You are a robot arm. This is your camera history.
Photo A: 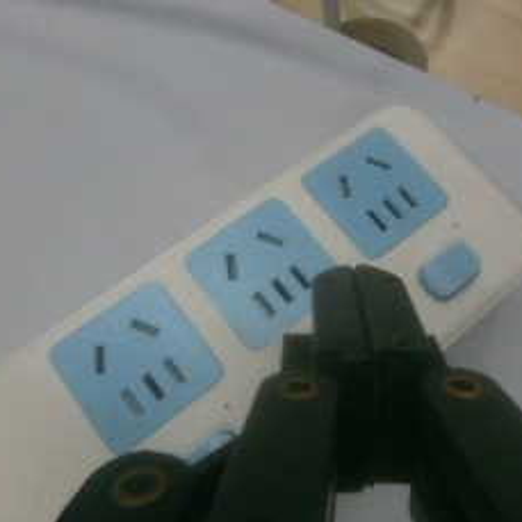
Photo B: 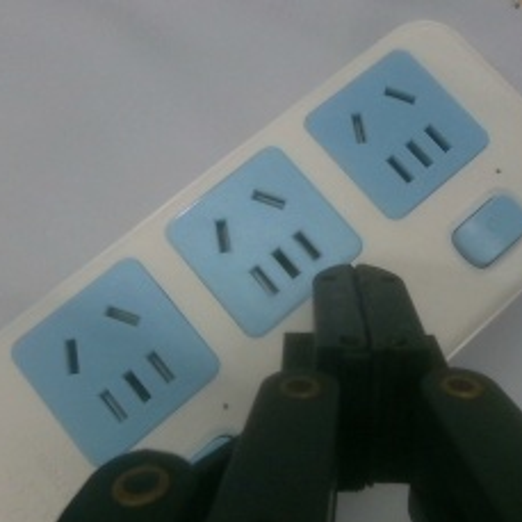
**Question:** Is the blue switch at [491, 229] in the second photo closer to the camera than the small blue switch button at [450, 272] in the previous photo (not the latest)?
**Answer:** yep

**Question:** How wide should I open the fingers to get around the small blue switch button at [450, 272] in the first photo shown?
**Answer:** 1.2 centimeters

